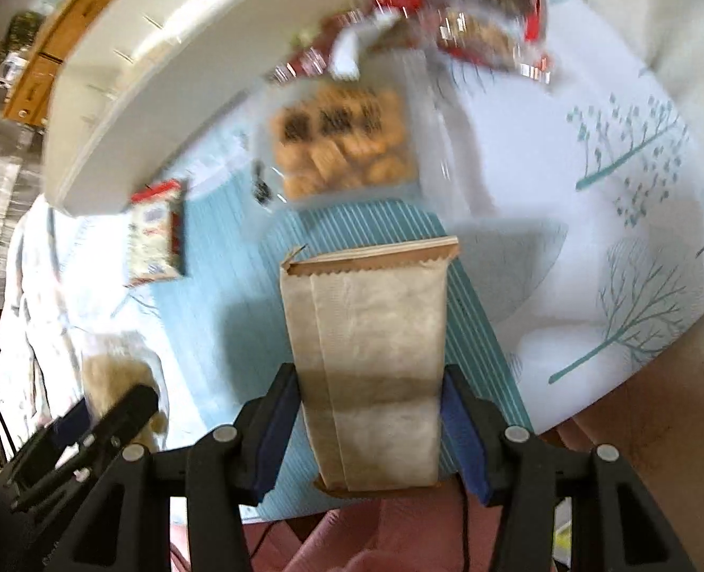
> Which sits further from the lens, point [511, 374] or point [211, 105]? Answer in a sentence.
My answer is point [211, 105].
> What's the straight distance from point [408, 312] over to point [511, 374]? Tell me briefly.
Straight line: 11.6 centimeters.
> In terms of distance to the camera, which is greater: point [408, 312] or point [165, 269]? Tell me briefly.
Point [165, 269], I'd say.
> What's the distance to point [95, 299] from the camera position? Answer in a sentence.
I'd estimate 29.1 centimeters.
